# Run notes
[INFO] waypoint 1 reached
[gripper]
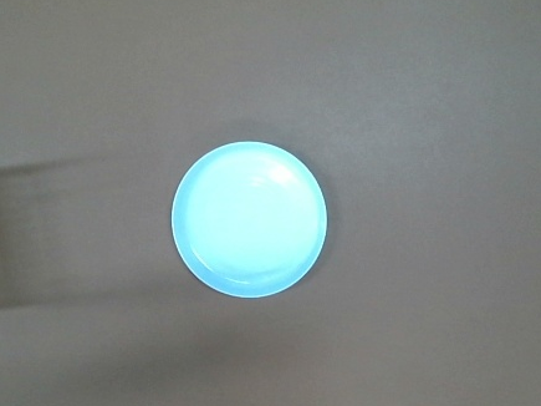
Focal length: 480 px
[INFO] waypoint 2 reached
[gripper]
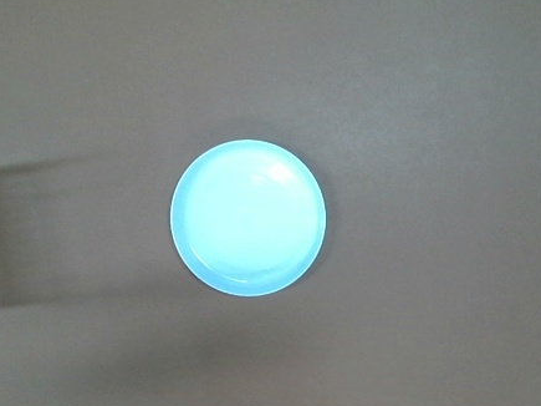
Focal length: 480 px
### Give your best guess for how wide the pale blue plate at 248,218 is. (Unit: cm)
18.7 centimetres.

